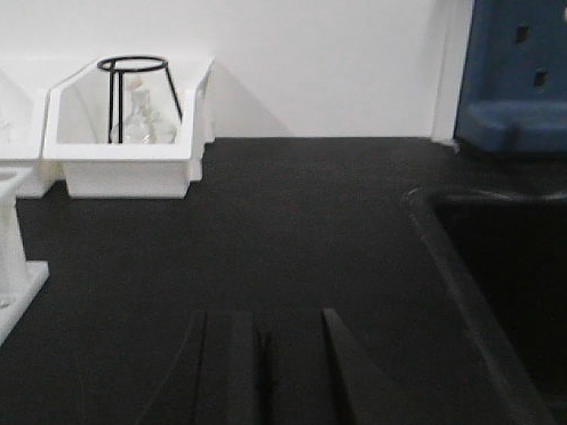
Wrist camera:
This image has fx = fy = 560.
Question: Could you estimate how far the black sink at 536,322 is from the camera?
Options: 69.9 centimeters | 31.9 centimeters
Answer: 69.9 centimeters

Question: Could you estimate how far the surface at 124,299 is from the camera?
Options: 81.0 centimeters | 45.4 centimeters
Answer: 45.4 centimeters

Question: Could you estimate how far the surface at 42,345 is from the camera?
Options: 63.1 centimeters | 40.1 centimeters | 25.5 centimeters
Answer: 40.1 centimeters

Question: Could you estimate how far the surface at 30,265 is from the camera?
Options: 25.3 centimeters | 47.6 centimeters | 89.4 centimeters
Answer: 47.6 centimeters

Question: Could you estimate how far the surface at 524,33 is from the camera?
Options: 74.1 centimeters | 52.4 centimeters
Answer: 74.1 centimeters

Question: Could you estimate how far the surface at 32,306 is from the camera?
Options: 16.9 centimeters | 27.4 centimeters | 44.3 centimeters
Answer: 44.3 centimeters

